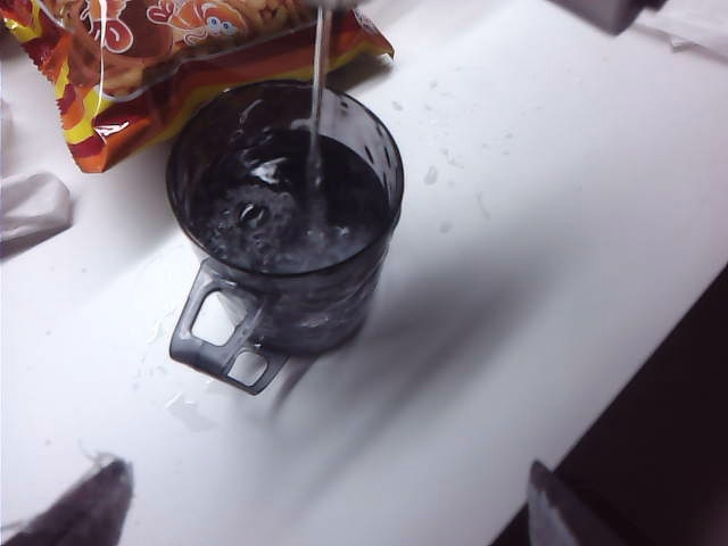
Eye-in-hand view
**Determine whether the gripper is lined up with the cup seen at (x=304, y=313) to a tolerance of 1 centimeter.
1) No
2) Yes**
1

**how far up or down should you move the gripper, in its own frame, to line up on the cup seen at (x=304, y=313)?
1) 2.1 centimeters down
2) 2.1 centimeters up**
1

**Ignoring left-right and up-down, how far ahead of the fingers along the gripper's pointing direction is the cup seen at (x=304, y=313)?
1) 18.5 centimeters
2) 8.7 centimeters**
2

